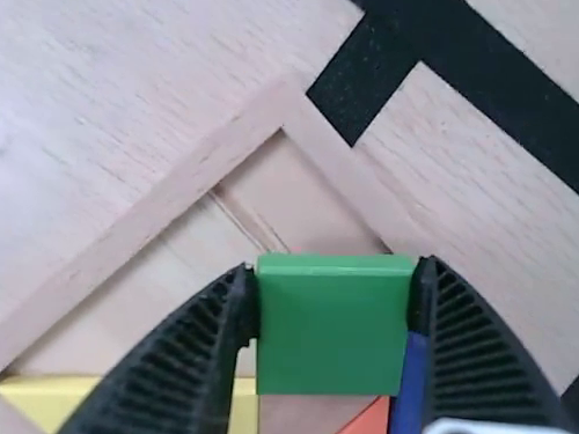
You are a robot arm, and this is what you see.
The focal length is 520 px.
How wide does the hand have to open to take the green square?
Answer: 3.6cm
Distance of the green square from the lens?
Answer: 13.0cm
